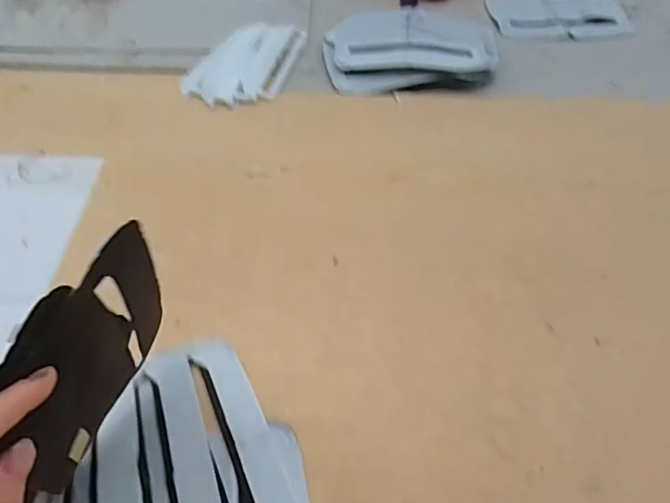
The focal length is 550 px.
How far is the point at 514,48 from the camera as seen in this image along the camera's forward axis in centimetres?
77.6

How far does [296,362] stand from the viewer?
0.449m

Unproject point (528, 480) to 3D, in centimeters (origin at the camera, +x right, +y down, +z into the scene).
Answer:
(13.5, 16.1, 39.3)

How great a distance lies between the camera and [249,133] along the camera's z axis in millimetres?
642

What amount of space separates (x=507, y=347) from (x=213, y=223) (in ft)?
0.976

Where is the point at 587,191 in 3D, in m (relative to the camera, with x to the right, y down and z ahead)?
(0.264, -0.063, 0.590)

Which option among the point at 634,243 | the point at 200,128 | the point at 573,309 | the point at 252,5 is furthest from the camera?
the point at 252,5

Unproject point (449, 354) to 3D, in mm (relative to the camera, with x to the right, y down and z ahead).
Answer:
(94, 85, 459)

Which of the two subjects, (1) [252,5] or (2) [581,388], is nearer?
(2) [581,388]

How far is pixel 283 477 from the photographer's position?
1.254ft

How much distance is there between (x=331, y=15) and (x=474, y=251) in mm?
471

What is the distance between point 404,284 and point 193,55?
479 millimetres

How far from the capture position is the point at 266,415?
41.6 cm

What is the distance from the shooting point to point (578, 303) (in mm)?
497

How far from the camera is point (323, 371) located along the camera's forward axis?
0.444m

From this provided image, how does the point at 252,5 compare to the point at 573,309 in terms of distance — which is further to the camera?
the point at 252,5

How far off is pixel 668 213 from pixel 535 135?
0.537 feet

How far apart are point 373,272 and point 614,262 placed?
0.226 meters

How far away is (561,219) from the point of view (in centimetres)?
55.6

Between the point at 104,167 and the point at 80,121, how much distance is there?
88 mm

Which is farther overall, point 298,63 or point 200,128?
point 298,63

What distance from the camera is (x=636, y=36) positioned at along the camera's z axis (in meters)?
0.765

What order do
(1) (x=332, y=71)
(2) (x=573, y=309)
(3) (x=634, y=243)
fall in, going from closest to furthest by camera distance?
1. (2) (x=573, y=309)
2. (3) (x=634, y=243)
3. (1) (x=332, y=71)
